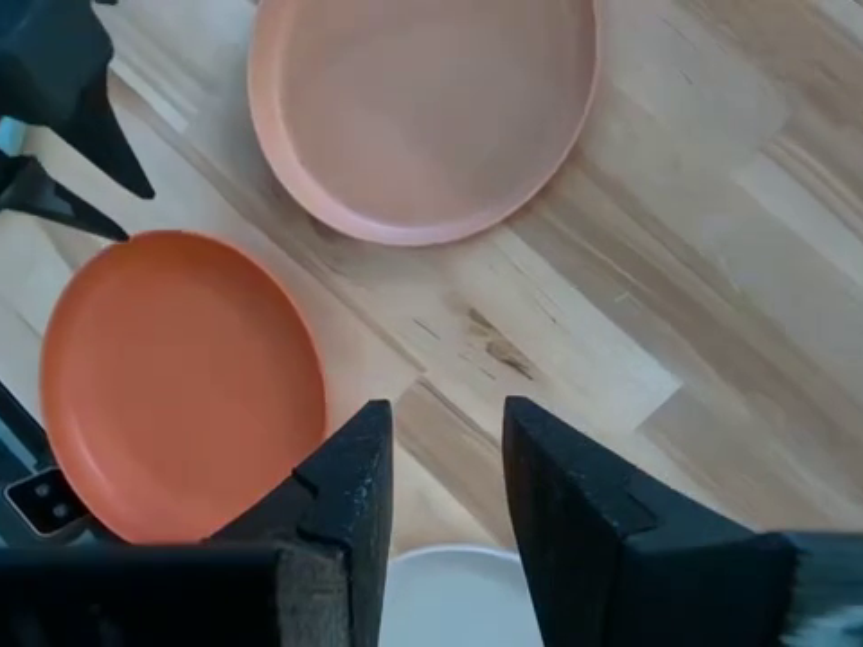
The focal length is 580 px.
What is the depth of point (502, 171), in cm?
31.2
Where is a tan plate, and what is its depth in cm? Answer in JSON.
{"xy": [421, 96], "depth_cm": 31.9}
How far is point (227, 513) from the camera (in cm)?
36.6
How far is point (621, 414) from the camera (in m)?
0.308
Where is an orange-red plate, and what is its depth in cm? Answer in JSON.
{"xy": [180, 380], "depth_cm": 37.0}
